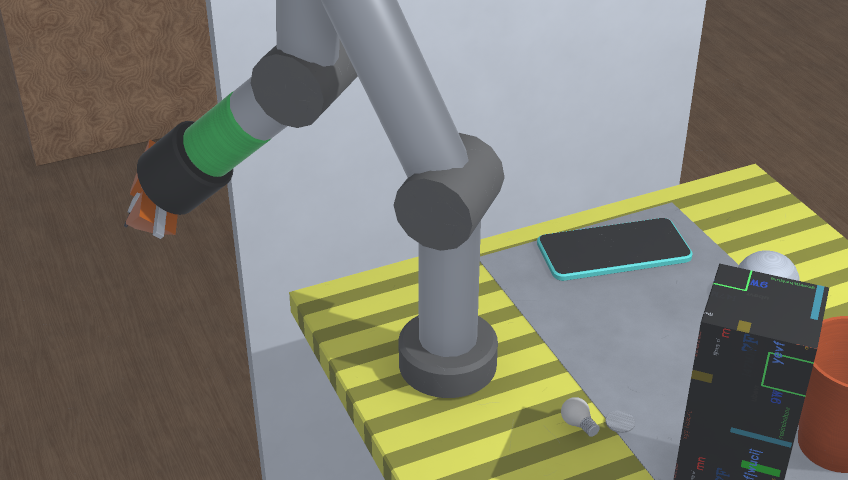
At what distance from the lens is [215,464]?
6.376 ft

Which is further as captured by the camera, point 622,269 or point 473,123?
point 473,123

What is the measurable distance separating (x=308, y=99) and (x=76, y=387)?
1258 millimetres

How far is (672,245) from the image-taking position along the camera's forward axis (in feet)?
4.01

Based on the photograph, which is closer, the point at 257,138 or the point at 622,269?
the point at 257,138

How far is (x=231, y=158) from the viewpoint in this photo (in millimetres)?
1059

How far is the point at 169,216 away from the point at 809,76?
7.155ft

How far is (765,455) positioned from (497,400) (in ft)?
0.82

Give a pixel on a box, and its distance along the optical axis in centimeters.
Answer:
(749,376), 86.1 centimeters

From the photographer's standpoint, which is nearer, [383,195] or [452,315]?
[452,315]

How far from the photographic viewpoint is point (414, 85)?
92.2 cm

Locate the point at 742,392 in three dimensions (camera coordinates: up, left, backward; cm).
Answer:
(-10.8, -22.5, -87.1)

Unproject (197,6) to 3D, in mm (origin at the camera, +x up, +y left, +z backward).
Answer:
(487, 473, -2573)

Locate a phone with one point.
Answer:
[613, 249]

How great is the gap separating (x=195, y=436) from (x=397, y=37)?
1231 millimetres

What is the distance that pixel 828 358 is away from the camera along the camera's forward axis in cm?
100.7

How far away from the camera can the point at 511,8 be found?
50.47 inches

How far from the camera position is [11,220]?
2471mm

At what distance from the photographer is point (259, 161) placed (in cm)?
125.7
